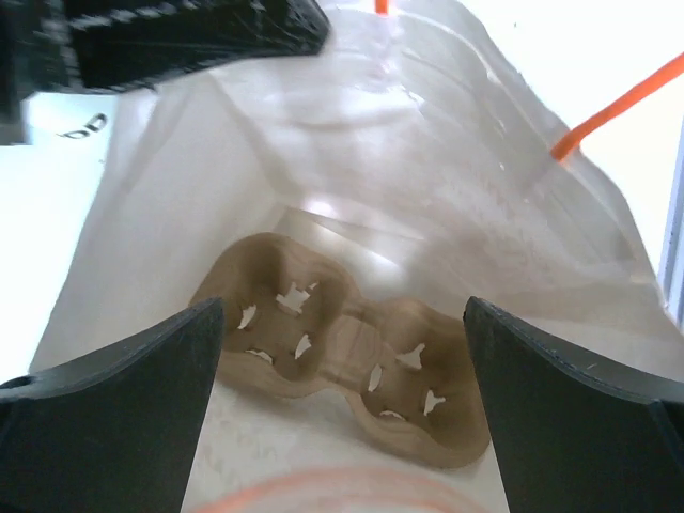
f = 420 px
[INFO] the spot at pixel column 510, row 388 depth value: 11 centimeters
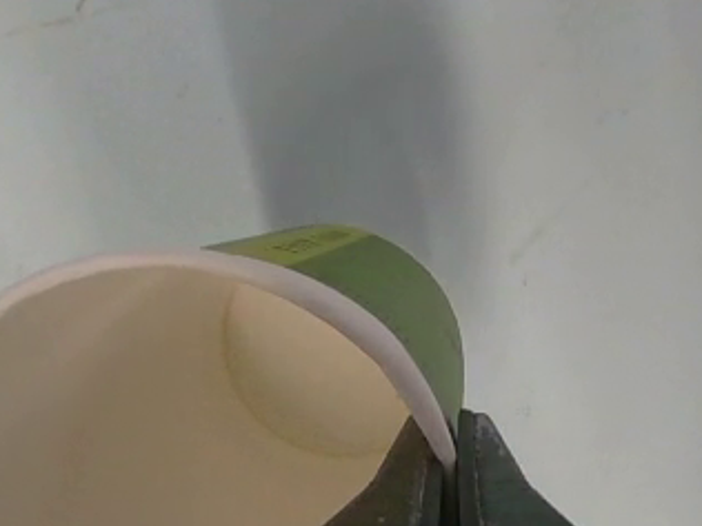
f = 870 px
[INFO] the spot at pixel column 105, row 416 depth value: 19 centimeters
